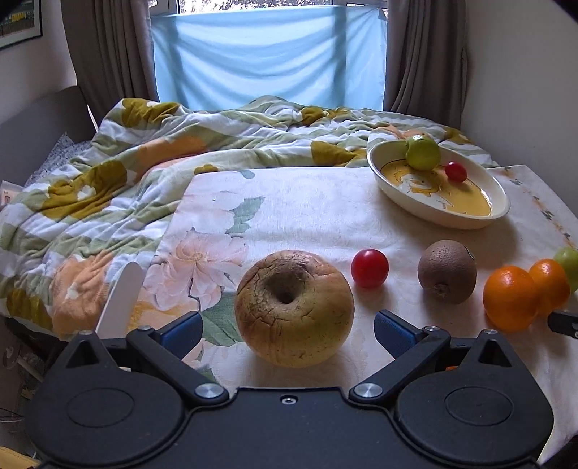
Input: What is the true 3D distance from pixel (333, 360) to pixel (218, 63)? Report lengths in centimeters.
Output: About 153.2 centimeters apart.
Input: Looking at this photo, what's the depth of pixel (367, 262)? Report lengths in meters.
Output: The camera is 0.198 meters from pixel (367, 262).
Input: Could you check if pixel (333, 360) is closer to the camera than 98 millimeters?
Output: No
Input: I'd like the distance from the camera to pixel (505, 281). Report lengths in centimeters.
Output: Estimated at 15.8 centimeters.
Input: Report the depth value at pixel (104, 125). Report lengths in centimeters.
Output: Approximately 76.5 centimeters.
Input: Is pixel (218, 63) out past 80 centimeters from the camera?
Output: Yes
